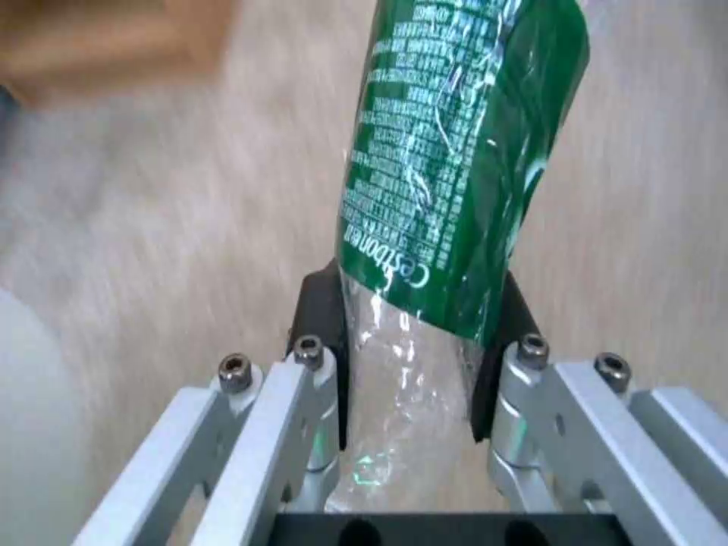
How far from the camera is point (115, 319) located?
0.472m

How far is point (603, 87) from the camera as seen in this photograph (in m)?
0.448

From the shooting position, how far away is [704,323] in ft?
1.084

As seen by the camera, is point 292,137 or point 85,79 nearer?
point 292,137

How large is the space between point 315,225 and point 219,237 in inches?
5.22

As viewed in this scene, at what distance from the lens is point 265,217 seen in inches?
19.02

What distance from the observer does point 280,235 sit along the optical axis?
466mm

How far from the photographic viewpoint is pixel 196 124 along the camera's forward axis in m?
0.583

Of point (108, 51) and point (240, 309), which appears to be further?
point (108, 51)

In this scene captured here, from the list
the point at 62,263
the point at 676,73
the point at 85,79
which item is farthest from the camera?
the point at 85,79

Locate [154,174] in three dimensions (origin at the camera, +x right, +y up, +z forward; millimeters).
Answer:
(-317, 113, 561)

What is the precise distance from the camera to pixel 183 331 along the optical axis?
443 millimetres

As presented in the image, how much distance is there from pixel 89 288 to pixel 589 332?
0.606 metres

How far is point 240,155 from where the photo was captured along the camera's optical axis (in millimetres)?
536

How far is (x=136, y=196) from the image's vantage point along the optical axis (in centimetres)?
55.1

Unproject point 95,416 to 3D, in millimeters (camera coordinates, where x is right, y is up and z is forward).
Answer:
(-308, -124, 425)

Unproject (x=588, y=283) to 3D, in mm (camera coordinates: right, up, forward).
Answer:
(221, -7, 365)

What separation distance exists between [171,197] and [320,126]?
9.01 inches

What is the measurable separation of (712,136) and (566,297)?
21.6 cm

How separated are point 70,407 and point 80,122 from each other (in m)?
0.412

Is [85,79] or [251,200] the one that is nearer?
[251,200]

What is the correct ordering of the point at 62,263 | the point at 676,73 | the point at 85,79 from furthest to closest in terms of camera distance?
the point at 85,79 → the point at 62,263 → the point at 676,73

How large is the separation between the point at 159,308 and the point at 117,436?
118 mm
